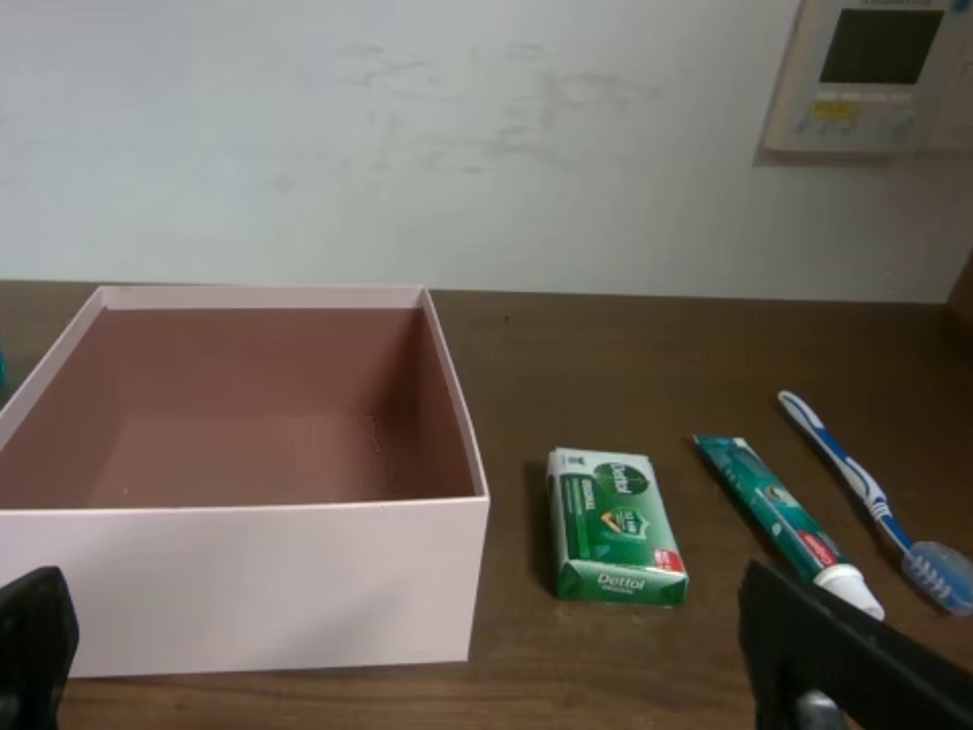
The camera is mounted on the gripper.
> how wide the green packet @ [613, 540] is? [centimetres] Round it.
about 6 centimetres
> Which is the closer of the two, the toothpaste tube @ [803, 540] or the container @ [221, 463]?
the toothpaste tube
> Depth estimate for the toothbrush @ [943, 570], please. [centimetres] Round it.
about 31 centimetres
